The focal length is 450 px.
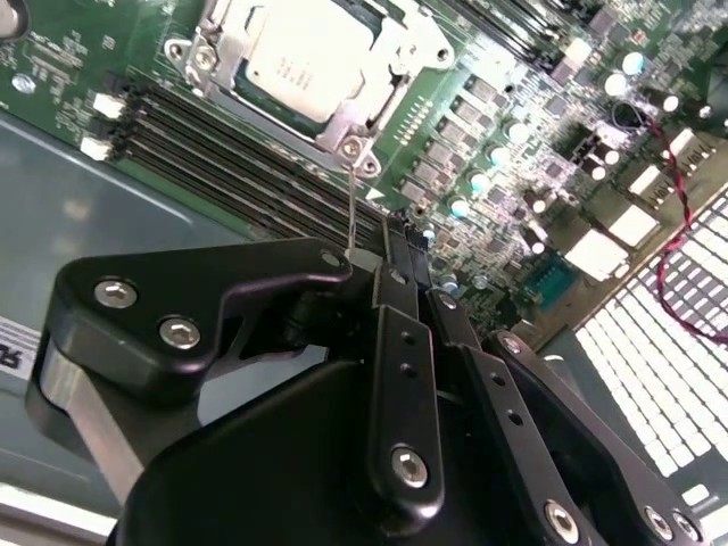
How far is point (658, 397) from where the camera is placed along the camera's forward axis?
6.23 inches

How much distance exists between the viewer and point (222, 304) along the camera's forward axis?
8.1cm

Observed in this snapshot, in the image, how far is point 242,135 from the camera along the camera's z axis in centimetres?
20.1

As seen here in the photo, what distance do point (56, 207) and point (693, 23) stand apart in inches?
10.29

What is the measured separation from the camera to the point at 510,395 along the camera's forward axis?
9.0 cm

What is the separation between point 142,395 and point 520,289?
0.684 ft

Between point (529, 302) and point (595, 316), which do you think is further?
point (529, 302)

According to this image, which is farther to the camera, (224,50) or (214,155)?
(214,155)

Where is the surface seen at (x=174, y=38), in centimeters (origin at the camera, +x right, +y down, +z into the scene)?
(-7.7, -9.5, 18.2)

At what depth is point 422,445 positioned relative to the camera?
68 millimetres

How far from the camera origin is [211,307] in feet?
0.256

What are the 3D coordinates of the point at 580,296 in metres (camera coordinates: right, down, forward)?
(0.104, 0.012, 0.214)

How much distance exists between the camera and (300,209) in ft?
0.711

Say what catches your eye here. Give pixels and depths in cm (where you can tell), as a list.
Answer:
- thin wire locking lever [352, 211]
- cpu cover [391, 50]: 17.7 cm

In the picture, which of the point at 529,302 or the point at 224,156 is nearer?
the point at 224,156

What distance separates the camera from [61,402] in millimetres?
73

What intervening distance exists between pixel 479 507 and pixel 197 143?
18.6 cm

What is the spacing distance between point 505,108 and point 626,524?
6.49 inches
